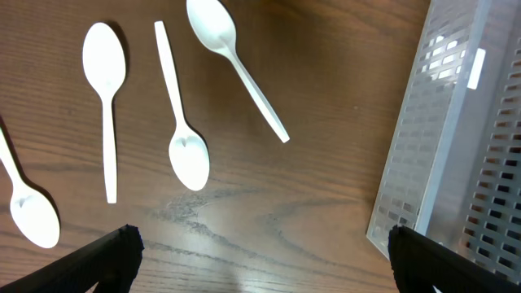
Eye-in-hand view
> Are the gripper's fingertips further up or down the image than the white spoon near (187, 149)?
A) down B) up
A
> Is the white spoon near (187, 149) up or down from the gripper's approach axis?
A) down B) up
A
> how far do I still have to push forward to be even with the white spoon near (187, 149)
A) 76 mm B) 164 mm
B
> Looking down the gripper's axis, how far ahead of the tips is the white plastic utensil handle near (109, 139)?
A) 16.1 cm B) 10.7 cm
A
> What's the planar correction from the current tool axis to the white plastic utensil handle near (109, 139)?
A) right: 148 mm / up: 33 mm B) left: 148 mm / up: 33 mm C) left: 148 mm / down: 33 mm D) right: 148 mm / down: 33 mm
C
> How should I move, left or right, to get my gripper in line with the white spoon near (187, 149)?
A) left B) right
A
